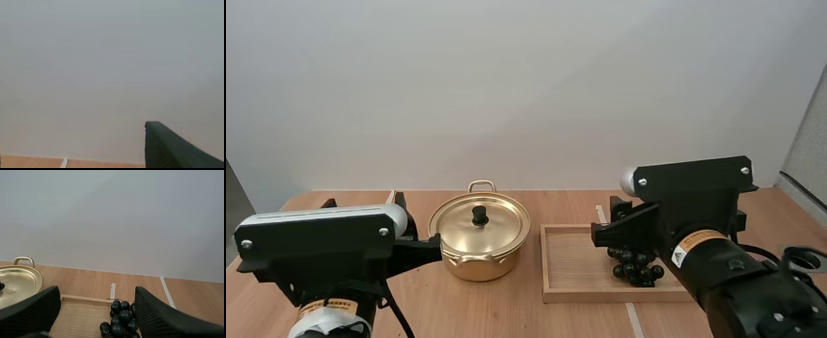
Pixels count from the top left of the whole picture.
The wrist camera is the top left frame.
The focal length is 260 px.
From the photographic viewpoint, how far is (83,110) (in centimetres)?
48.7

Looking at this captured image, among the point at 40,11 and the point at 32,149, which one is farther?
the point at 32,149

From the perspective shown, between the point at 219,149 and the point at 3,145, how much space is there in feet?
1.374

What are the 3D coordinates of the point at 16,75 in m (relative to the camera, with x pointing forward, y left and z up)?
(0.481, 0.179, 0.017)

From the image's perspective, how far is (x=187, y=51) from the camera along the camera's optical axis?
43.9 cm

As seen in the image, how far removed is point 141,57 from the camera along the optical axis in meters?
0.449

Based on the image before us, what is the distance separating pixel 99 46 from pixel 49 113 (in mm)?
162

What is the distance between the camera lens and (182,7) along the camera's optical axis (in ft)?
1.383

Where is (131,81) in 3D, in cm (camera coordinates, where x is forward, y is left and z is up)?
(46.2, -3.4, 0.6)

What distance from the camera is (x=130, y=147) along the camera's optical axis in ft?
1.631

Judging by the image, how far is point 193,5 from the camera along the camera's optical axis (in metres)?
0.419

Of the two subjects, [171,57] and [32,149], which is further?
[32,149]

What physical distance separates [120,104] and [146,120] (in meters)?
0.054

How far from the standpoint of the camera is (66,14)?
0.443 meters

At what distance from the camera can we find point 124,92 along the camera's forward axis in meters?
0.469

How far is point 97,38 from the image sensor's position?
44.8 cm

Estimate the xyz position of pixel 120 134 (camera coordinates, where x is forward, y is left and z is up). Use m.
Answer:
(0.492, -0.015, -0.094)

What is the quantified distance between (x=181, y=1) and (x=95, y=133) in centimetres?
27.9

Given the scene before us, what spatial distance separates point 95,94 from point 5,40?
19.1cm

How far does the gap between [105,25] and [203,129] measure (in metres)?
0.254
